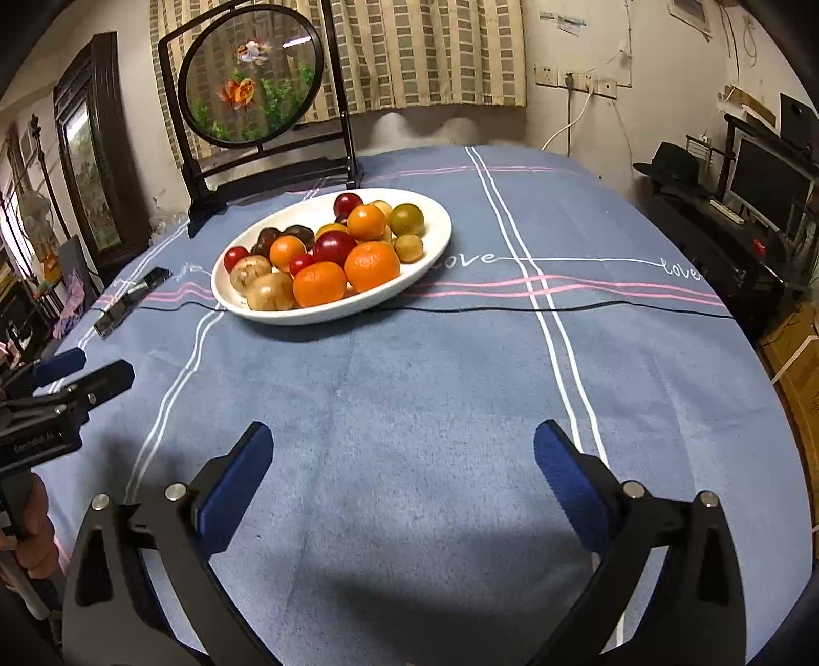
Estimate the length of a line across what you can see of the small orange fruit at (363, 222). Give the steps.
True span ≈ 3.5 cm
Edges: (347, 222), (386, 222)
Span in the image = 386 - 347 = 39 px
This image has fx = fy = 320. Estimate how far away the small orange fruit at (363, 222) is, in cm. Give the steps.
Distance from the camera = focal length * true span / span in the image = 320 * 3.5 / 39 = 28.7 cm
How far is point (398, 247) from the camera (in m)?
0.28
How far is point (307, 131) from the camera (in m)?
0.95
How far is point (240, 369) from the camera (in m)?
0.23
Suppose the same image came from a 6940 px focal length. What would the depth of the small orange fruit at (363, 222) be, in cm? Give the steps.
Distance from the camera = focal length * true span / span in the image = 6940 * 3.5 / 39 = 622.8 cm
